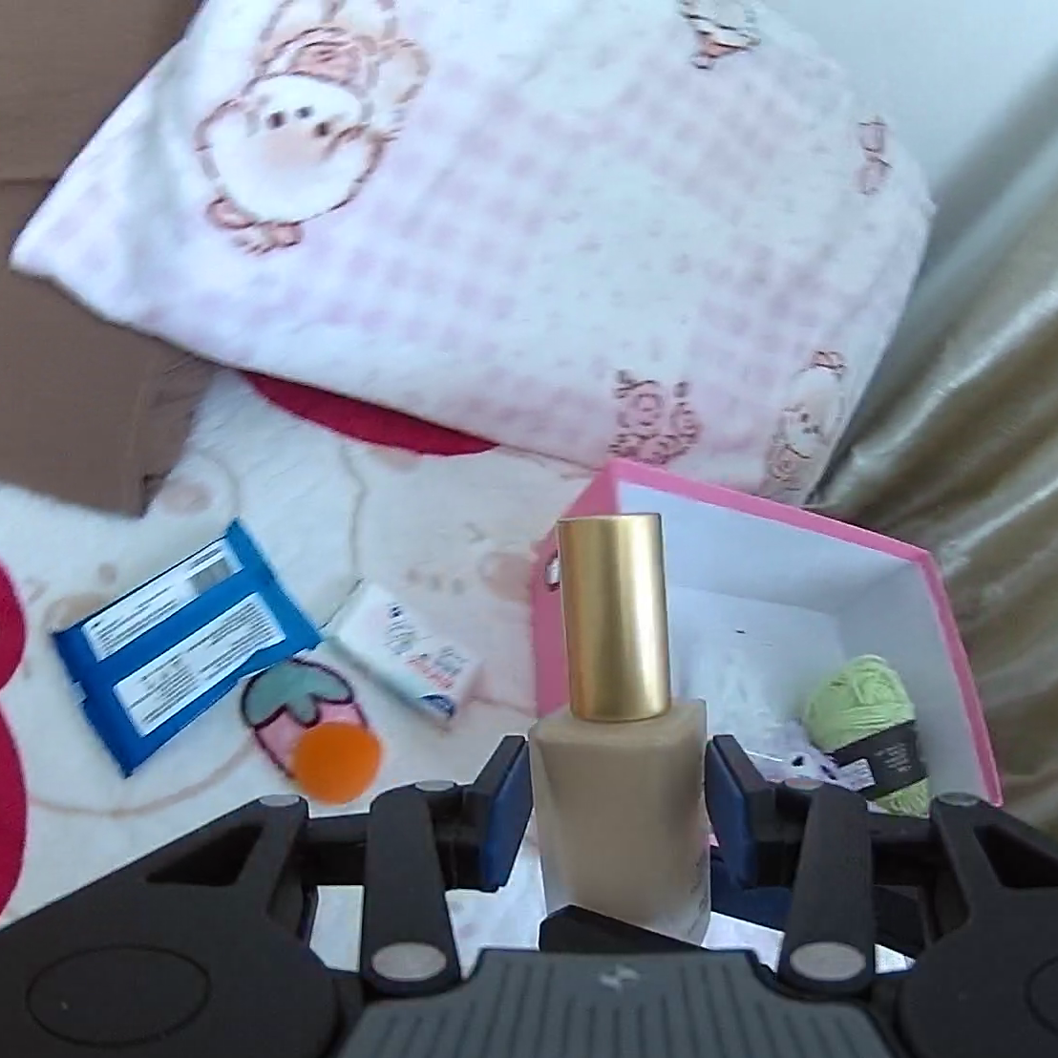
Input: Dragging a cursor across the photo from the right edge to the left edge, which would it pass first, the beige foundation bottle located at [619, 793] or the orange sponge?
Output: the beige foundation bottle
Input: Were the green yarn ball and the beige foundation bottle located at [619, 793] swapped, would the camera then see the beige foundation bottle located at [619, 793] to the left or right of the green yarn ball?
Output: right
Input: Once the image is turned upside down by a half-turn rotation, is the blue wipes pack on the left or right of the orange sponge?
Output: right
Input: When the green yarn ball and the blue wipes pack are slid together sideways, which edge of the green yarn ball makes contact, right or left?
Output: left
